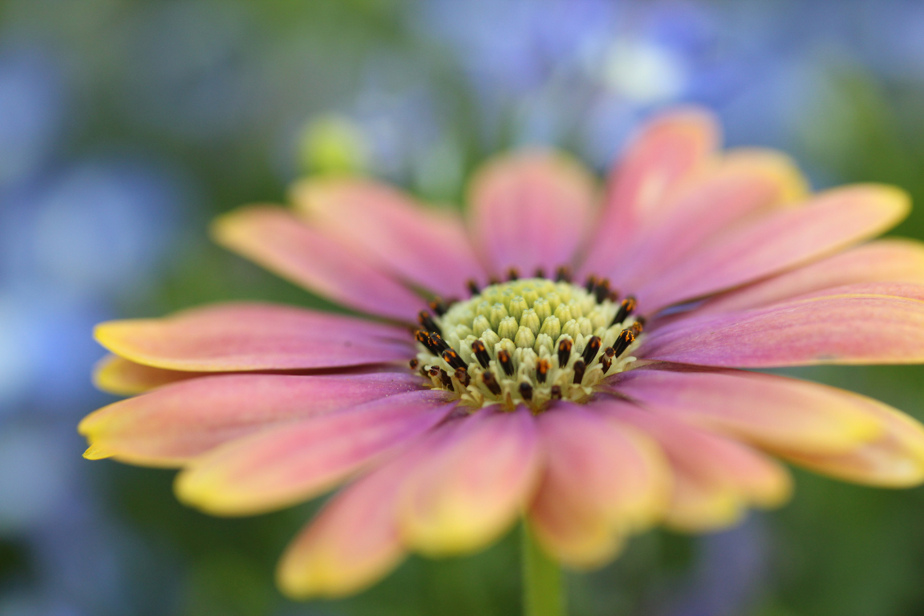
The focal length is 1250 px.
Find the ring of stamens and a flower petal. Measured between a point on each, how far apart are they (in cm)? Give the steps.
Ring of stamens: at (527, 341), depth ~ 9.0 cm
Flower petal: at (225, 411), depth ~ 7.4 cm
Difference in the image plane ~ 1.9 cm
Depth difference = 9.0 - 7.4 = 1.6 cm
Distance = sqrt(difference in the image plane**2 + depth difference**2) = sqrt(1.9**2 + 1.6**2) = 2.5 cm
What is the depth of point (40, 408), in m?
0.120
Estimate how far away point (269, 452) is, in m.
0.068
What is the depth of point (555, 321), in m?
0.091
